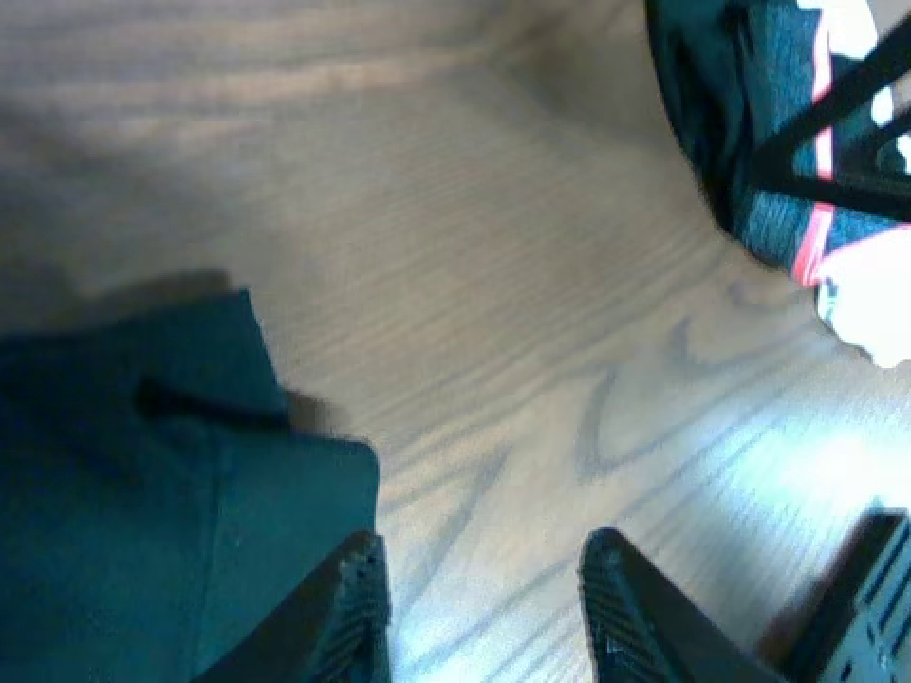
Question: what's the side-to-side gap from the fingers to the dark cloth at (112,509)
No need to be exact.
Answer: Left: 12 cm

Question: How much does the wrist need to advance for the fingertips to be even with the dark cloth at (112,509)? No need to be exact.
Answer: 8 cm

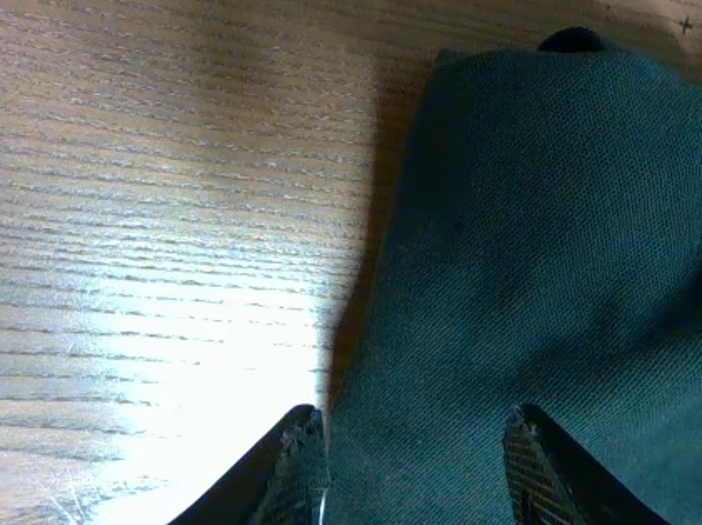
Question: what's the side-to-side gap from the fingers to the dark cloth at (664,265)
No need to be exact.
Answer: Right: 6 cm

Question: How much does the wrist need to advance for the fingertips to be even with the dark cloth at (664,265)? No need to be exact.
Answer: 5 cm

